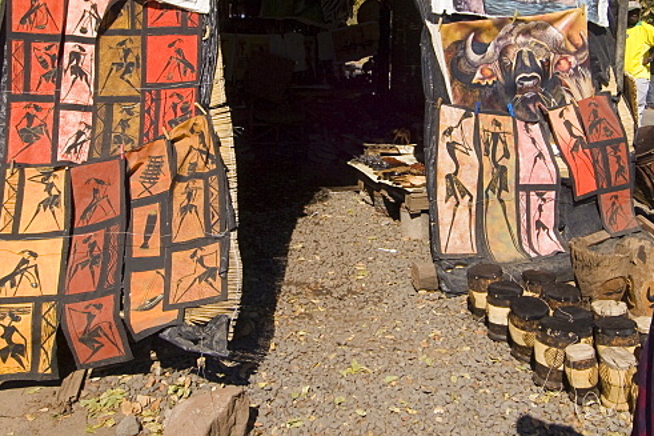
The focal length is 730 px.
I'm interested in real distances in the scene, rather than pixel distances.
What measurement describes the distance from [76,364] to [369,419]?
1.77 meters

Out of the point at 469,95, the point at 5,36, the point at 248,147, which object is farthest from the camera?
the point at 248,147

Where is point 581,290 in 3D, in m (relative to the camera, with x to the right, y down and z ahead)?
(1.92, 0.54, 5.47)

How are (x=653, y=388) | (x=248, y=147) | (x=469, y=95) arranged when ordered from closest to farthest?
(x=653, y=388)
(x=469, y=95)
(x=248, y=147)

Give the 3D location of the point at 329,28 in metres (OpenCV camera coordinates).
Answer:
(0.05, -2.94, 11.10)

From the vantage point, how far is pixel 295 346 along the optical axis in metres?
5.01

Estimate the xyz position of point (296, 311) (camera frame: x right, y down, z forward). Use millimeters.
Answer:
(-217, 676, 5556)

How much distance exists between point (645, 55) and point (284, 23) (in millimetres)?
5227

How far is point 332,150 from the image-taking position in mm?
10249

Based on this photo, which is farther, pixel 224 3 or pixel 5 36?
pixel 224 3

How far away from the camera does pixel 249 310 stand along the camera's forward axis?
5.50 meters

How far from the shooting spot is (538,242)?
6.10 m

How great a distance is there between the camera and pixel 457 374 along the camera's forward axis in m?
4.61

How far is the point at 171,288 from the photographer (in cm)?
448

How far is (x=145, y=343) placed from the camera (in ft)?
15.3

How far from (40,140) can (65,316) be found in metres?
1.03

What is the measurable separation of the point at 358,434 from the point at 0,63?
2927mm

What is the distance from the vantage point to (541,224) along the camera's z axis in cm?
612

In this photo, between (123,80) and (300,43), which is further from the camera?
(300,43)

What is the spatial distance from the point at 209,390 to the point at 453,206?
8.34 feet

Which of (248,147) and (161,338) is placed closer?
(161,338)

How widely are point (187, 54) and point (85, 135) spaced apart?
78 centimetres

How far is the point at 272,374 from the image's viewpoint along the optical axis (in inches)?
183
